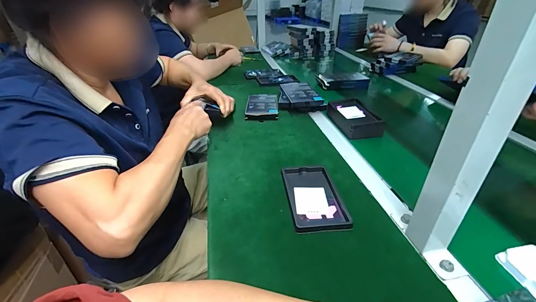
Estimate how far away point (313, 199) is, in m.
0.462
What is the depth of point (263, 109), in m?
0.793
